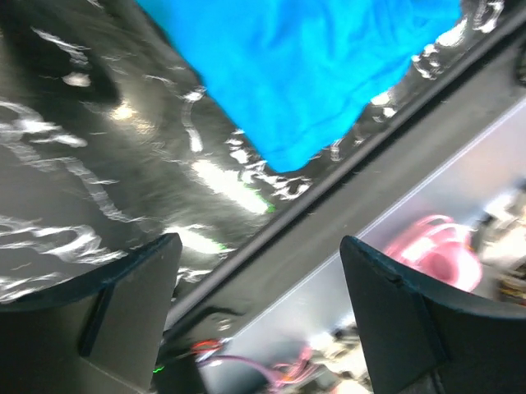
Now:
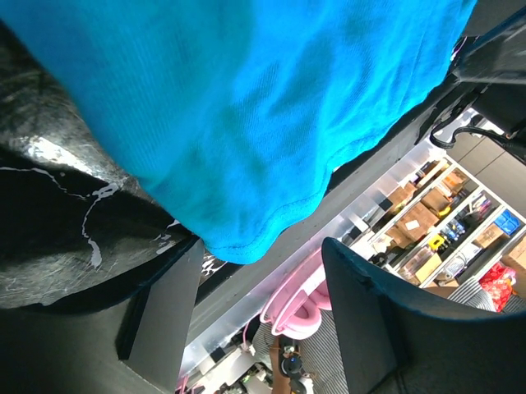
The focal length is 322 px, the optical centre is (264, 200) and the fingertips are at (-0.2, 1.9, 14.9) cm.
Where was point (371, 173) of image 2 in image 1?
[451, 129]
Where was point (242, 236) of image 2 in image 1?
[281, 140]
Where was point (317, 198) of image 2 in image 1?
[341, 119]
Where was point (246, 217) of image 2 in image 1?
[281, 126]
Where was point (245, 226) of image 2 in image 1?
[281, 131]
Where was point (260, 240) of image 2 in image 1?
[298, 148]
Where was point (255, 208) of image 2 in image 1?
[286, 119]
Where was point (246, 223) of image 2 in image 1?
[283, 131]
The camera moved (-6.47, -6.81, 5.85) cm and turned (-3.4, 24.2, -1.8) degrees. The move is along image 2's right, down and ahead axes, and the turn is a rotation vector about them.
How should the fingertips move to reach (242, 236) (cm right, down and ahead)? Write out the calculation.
Match in image 1: (281, 140)
Lens distortion: small
Corrected for the turn = (281, 140) rotated by (3.4, -24.2, 1.8) degrees = (141, 113)
Parallax in y = 113 − 236 = -123 px
Pixels from centre = 113 − 200 = -87 px
Depth = (focal length × move down − pixels from centre × move ahead) ÷ parallax = (322 × (-6.81) − (-87) × 5.85) ÷ (-123) = (-2192.82 − (-508.95)) ÷ (-123) = -1683.87 ÷ (-123) = 13.7 cm
Right of the camera = (x − centre x) × depth ÷ focal length = (242 − 264) × 13.7 ÷ 322 = -0.9 cm
Down from the camera = (y − centre y) × depth ÷ focal length = (236 − 200) × 13.7 ÷ 322 = 1.5 cm
Offset = (right, down, depth) − fingertips = (-0.9, 1.5, 13.7) − (-0.2, 1.9, 14.9) = (-0.7, -0.4, -1.2) cm
Between the fingers? maybe
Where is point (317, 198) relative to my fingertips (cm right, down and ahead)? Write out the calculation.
Match in image 1: (341, 119)
Lens distortion: small
Corrected for the turn = (341, 119) rotated by (3.4, -24.2, 1.8) degrees = (206, 100)
Parallax in x = 206 − 317 = -111 px
Pixels from centre = 206 − 264 = -58 px
Depth = (focal length × move right − pixels from centre × move ahead) ÷ parallax = (322 × (-6.47) − (-58) × 5.85) ÷ (-111) = (-2083.34 − (-339.3)) ÷ (-111) = -1744.04 ÷ (-111) = 15.7 cm
Right of the camera = (x − centre x) × depth ÷ focal length = (317 − 264) × 15.7 ÷ 322 = 2.6 cm
Down from the camera = (y − centre y) × depth ÷ focal length = (198 − 200) × 15.7 ÷ 322 = -0.1 cm
Offset = (right, down, depth) − fingertips = (2.6, -0.1, 15.7) − (-0.2, 1.9, 14.9) = (2.8, -2.0, 0.8) cm
Between the fingers? no
